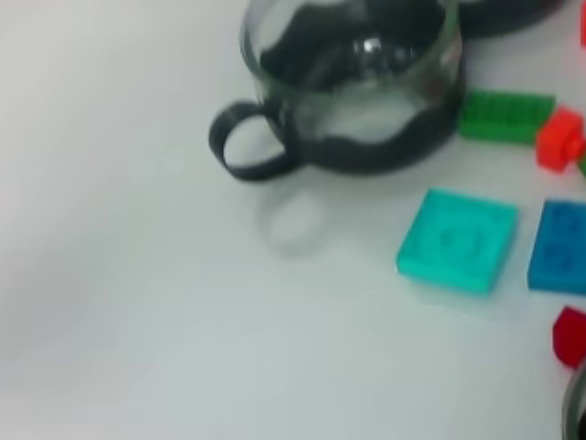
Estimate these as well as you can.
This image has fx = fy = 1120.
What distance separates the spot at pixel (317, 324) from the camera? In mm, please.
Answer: 369
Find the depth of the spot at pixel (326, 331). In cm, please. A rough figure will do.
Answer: 37
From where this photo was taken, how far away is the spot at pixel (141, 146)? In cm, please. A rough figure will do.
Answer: 44
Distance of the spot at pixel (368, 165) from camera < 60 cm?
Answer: yes
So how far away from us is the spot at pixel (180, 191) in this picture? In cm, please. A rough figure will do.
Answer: 42
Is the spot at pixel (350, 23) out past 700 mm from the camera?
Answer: no
